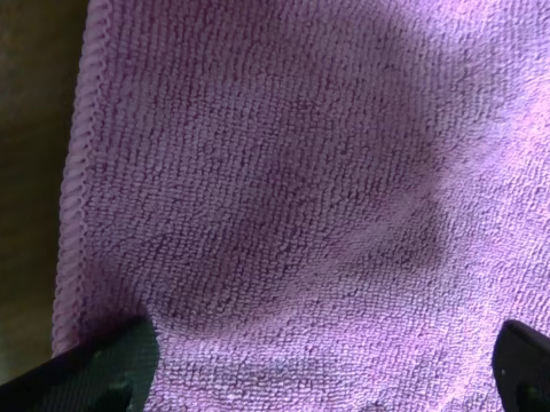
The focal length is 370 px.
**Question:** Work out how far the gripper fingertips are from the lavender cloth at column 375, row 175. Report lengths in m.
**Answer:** 0.049

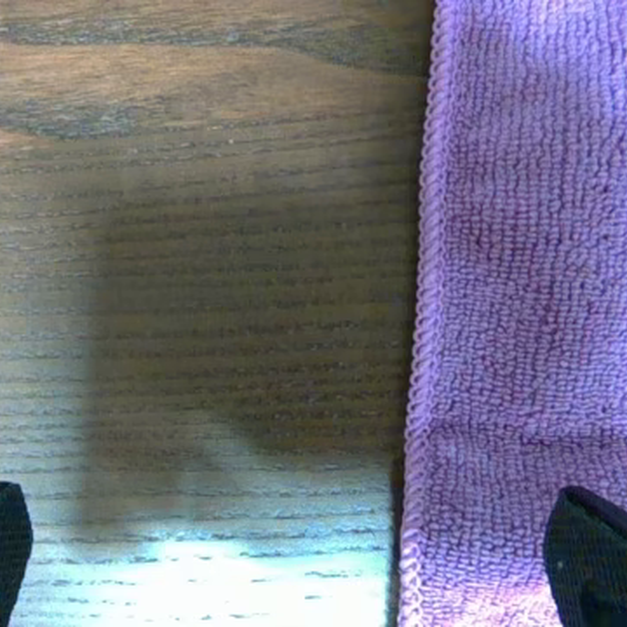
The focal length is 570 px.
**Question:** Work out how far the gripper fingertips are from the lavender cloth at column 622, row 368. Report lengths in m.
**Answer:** 0.076

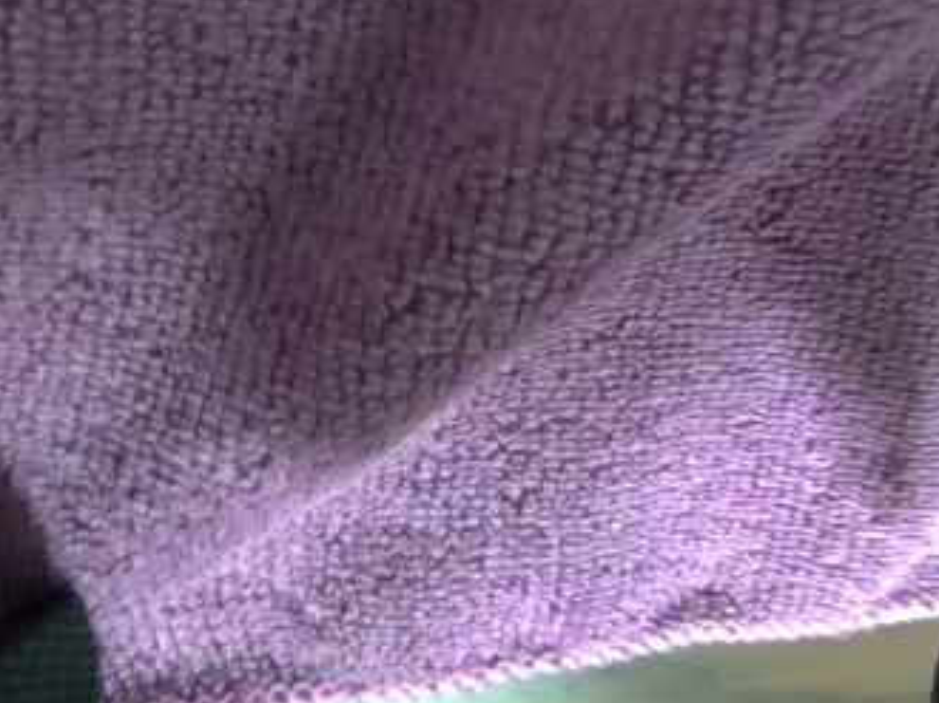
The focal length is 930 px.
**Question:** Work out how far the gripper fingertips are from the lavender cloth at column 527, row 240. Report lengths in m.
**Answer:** 0.042

